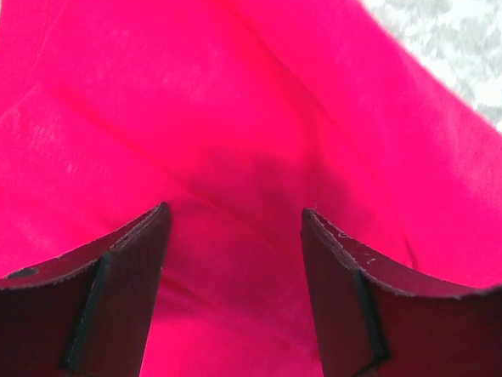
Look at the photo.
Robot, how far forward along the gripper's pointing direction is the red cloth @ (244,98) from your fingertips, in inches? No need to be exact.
Roughly 2 in ahead of the tips.
